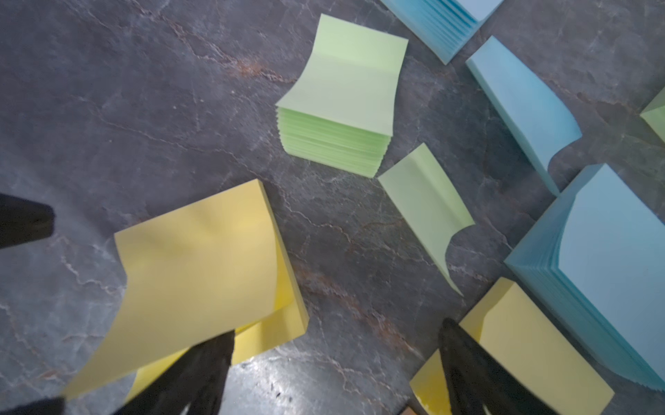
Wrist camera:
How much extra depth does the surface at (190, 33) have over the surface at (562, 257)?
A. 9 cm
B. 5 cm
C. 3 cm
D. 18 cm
C
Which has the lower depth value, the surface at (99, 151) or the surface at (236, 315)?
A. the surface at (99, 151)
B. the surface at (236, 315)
B
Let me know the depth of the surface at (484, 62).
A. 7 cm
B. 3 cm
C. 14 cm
C
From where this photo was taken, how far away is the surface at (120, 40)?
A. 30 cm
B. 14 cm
B
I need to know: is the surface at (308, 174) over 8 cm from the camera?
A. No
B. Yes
B
